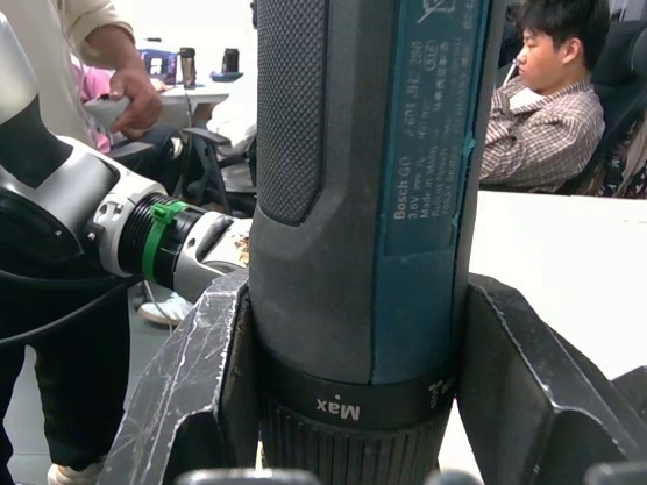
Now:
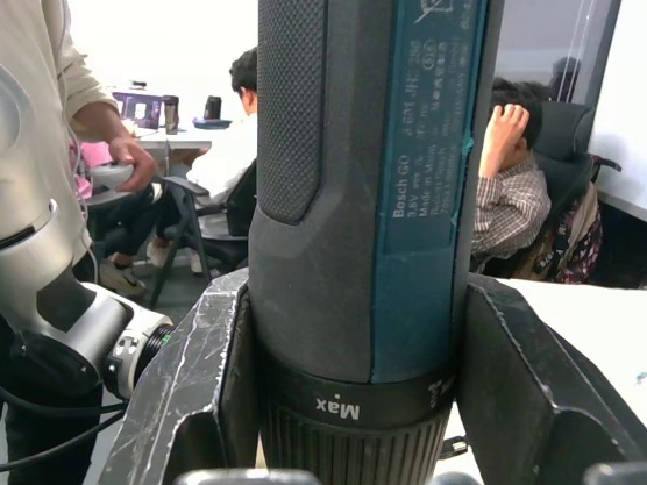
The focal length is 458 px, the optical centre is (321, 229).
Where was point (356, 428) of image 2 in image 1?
moved
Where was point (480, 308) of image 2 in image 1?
on the gripper
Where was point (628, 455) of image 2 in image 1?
on the gripper
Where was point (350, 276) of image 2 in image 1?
moved
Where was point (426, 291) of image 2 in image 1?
on the gripper
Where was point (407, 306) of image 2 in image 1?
on the gripper
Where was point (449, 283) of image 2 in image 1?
on the gripper
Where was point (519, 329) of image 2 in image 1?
on the gripper
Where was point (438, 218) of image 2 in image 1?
on the gripper
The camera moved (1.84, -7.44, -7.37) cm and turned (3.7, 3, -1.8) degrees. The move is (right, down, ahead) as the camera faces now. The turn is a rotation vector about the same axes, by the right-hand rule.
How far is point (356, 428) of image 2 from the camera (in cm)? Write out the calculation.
Same point in image 1: it moved, so can't triangulate
Depth ≈ 7.6 cm
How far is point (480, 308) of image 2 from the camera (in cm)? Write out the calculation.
Same point in image 1: it moves with the camera, so can't triangulate
Depth ≈ 7.5 cm
